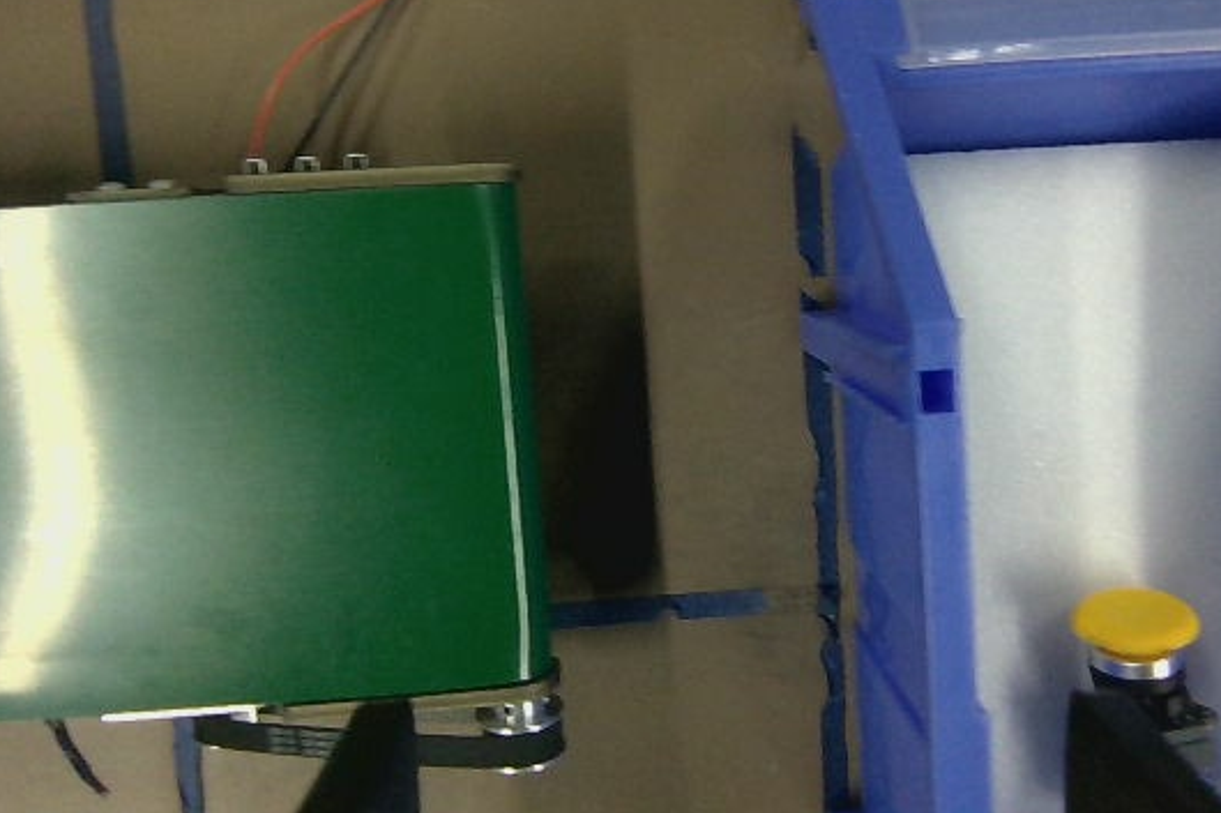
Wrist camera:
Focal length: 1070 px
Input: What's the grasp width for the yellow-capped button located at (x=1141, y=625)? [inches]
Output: 1.5
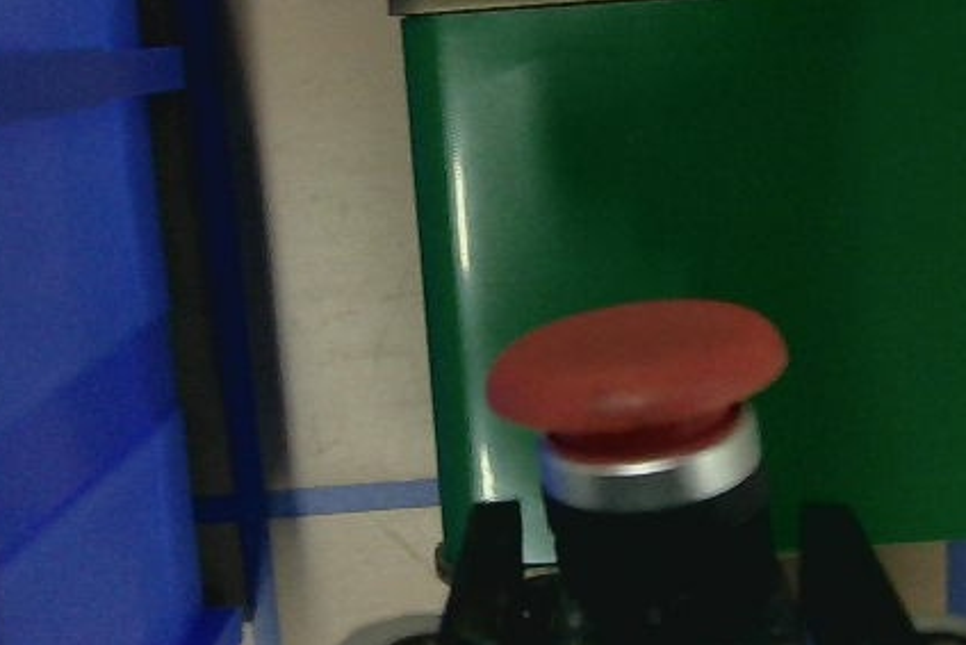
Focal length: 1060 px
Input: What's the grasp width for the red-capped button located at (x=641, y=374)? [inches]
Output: 1.6
